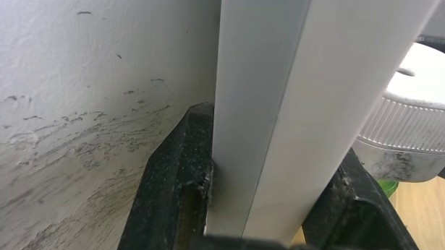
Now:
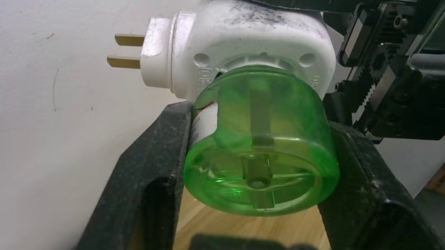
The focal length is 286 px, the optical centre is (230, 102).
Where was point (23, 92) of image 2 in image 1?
hidden
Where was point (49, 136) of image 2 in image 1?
hidden
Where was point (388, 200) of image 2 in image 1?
on the gripper
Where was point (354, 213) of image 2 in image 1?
on the gripper
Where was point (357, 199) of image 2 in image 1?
on the gripper
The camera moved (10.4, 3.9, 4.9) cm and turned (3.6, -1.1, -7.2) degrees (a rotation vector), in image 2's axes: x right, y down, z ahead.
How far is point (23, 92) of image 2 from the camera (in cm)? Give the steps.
Match in image 1: hidden, so can't triangulate
Estimated depth: about 19.2 cm
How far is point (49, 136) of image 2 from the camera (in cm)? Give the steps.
Match in image 1: hidden, so can't triangulate
Estimated depth: about 21.9 cm
